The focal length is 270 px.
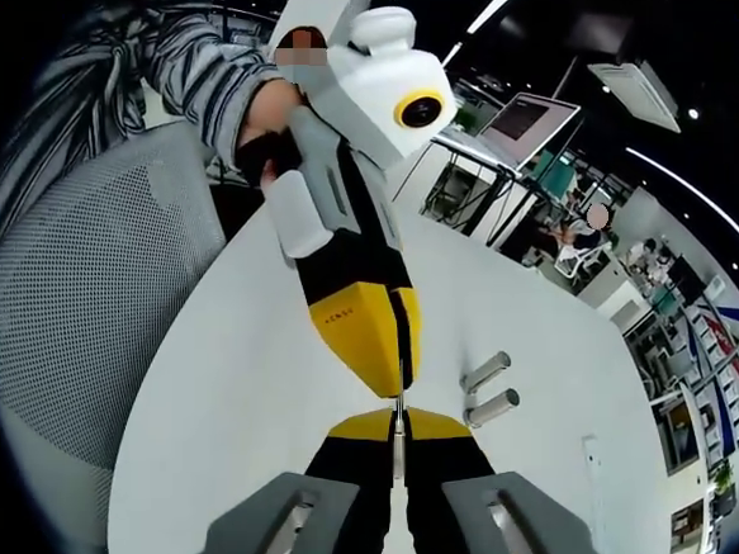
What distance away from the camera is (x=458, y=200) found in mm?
2584

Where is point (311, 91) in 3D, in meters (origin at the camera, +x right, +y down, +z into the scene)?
(-0.029, -0.088, 0.103)

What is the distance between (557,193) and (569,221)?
88.7 centimetres

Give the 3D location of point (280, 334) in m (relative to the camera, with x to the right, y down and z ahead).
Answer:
(-0.087, 0.054, 0.247)

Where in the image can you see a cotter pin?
[397, 451]

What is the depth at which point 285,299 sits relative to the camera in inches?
10.95

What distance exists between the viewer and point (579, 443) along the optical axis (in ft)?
0.856

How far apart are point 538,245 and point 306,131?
2.411m

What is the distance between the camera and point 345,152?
0.139m

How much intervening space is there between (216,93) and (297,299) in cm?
21.8

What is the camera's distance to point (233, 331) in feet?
0.750

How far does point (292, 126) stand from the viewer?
0.331 feet

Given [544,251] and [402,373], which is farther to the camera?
[544,251]

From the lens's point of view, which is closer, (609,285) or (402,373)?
(402,373)

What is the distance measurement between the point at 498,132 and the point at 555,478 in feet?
2.710

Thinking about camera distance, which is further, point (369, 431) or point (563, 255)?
point (563, 255)

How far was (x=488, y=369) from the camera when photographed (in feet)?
0.823

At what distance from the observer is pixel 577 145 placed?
1.204 m
